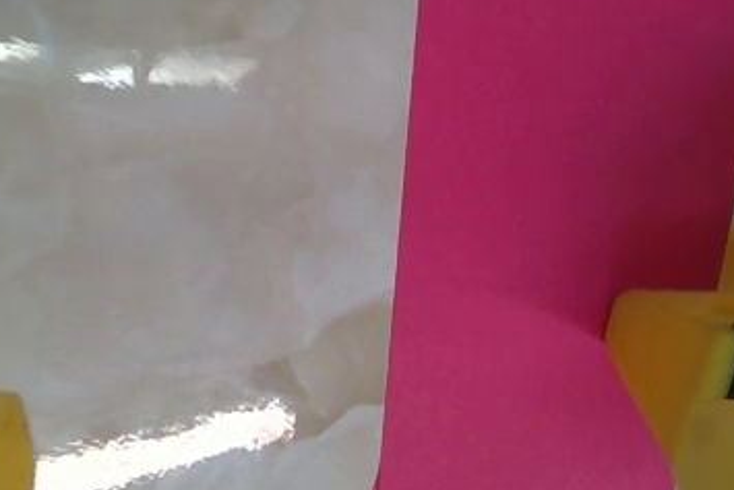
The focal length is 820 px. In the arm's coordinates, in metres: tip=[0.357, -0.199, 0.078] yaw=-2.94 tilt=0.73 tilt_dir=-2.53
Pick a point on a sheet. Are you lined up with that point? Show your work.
Sheet: pixel (571, 236)
Spot straight below the gripper: (128, 282)
Error right in the image ≈ 0.105 m
Error up in the image ≈ -0.007 m (measured in the arm's xy plane; from this camera angle, the point appears above the landing spot)
Image right, in the arm's axes = (cos(yaw), sin(yaw)) = (cos(-2.94), sin(-2.94)) = (-0.980, -0.200)
Image up, in the arm's axes = (-sin(yaw), cos(yaw)) = (0.200, -0.980)
Move = error right * image right + error up * image up = 0.105 * (-0.980, -0.200) + (-0.007) * (0.200, -0.980) = (-0.104, -0.014) m
New position = tip + move = (0.357, -0.199) + (-0.104, -0.014) = (0.253, -0.213) m
Length of the move = sqrt((-0.104)^2 + (-0.014)^2) = 0.105 m
Lined up (within 0.02 m)? 0.105 >= 0.02, so no
